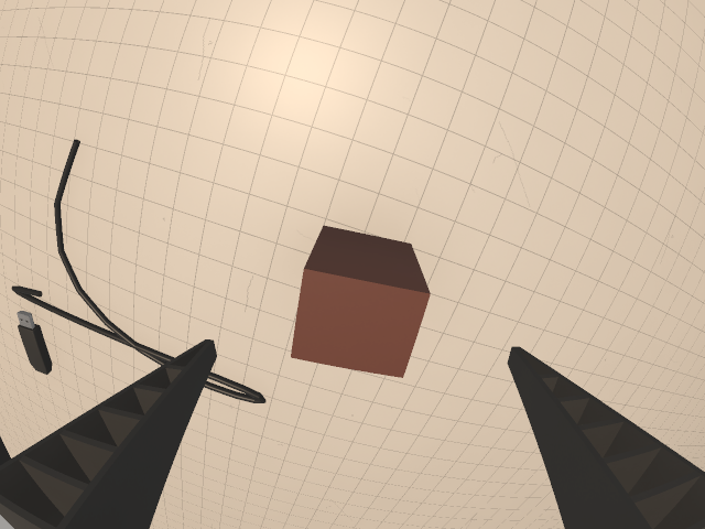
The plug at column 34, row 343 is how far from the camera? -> I'd estimate 166 millimeters.
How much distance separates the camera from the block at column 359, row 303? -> Its depth is about 102 millimeters.
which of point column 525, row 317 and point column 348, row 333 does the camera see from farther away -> Point column 525, row 317 is the more distant one.
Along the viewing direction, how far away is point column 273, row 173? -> The depth is 137 millimeters.
